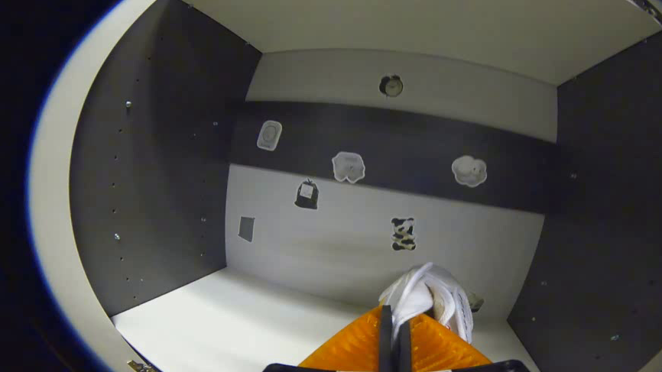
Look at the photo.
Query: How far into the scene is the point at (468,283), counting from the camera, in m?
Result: Approximately 0.266 meters.
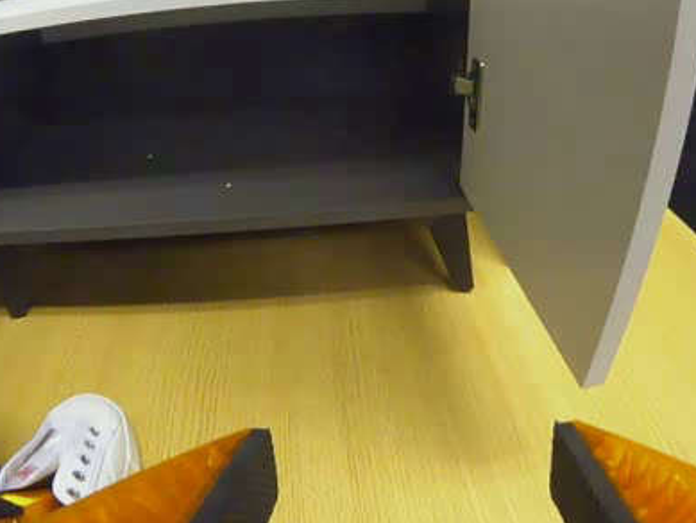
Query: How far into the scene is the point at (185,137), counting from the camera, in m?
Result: Approximately 0.602 meters.
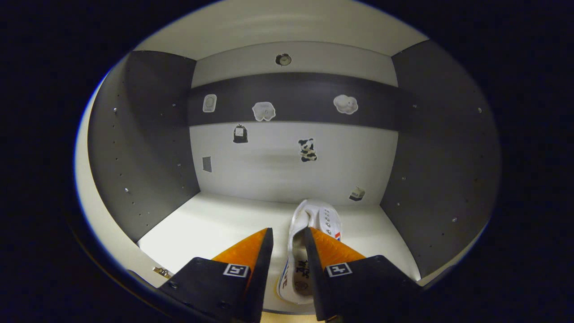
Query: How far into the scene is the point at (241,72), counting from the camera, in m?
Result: Approximately 0.226 meters.
